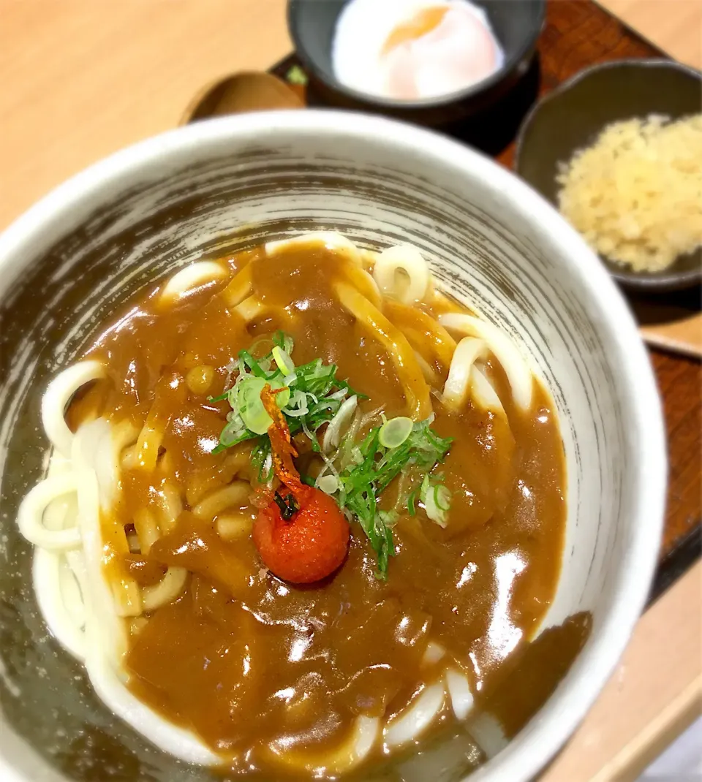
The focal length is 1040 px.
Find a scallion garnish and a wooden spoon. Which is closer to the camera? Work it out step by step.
Scallion garnish: pixel (335, 411), depth ≈ 29.9 cm
Wooden spoon: pixel (243, 97), depth ≈ 40.6 cm
Depths: 29.9 < 40.6
Closer: scallion garnish
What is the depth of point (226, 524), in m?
0.300
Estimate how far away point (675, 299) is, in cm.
39.5
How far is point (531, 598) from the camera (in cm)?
29.3
